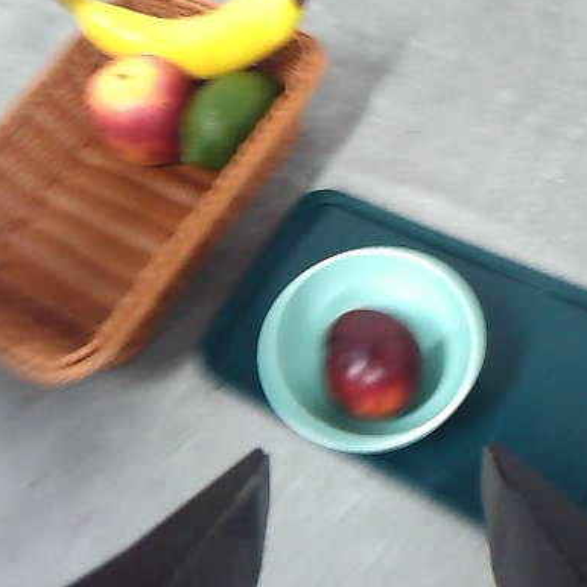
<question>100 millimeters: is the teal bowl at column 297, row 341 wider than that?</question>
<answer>yep</answer>
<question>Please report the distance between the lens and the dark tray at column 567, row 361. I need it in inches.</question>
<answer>16.2</answer>
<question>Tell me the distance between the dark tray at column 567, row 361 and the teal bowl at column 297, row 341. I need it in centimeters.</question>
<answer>16.2</answer>
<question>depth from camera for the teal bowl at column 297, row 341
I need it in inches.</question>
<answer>16.0</answer>
